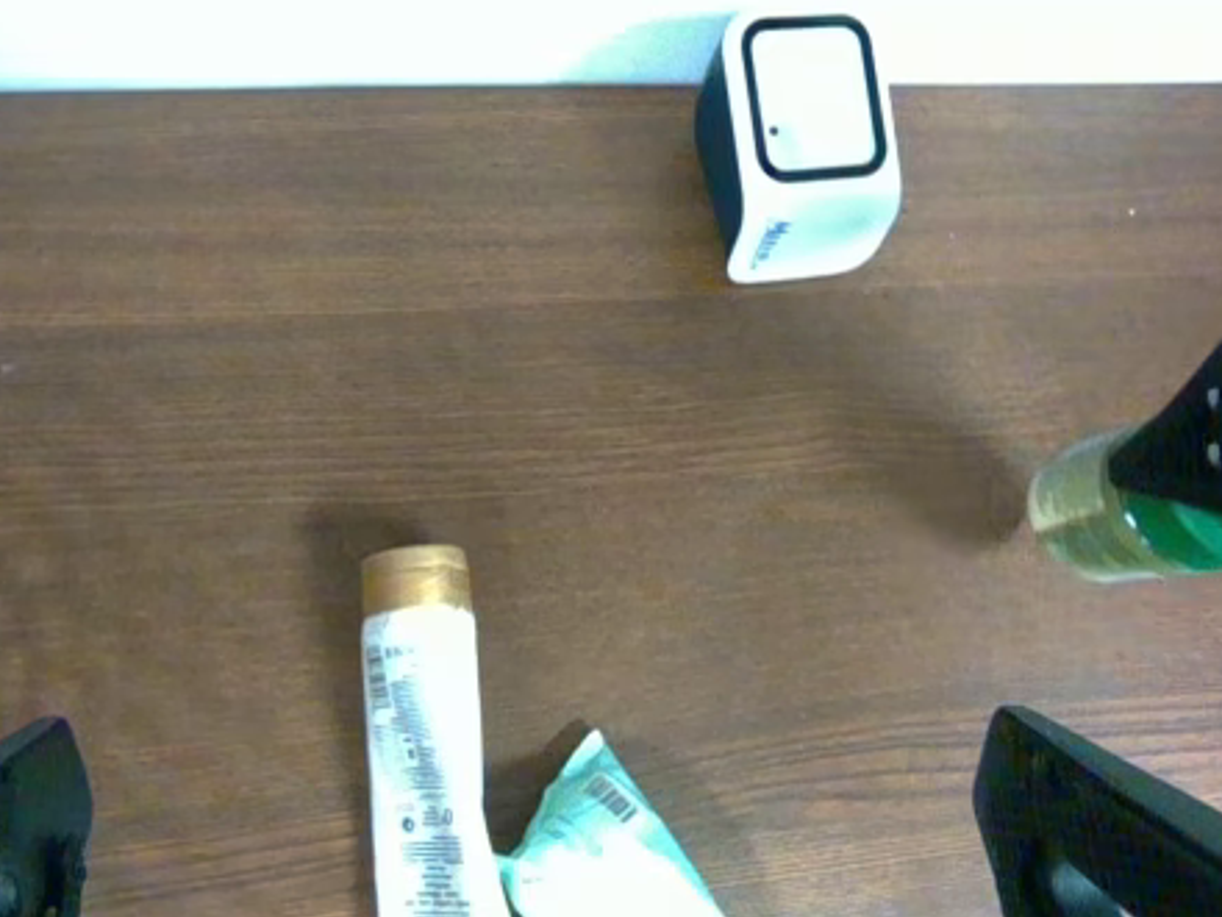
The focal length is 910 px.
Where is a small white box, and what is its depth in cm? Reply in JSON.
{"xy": [792, 101], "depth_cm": 45.8}
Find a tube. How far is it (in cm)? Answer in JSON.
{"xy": [440, 898], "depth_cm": 34.7}
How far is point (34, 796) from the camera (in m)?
0.09
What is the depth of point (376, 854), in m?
0.36
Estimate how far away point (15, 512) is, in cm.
41.5
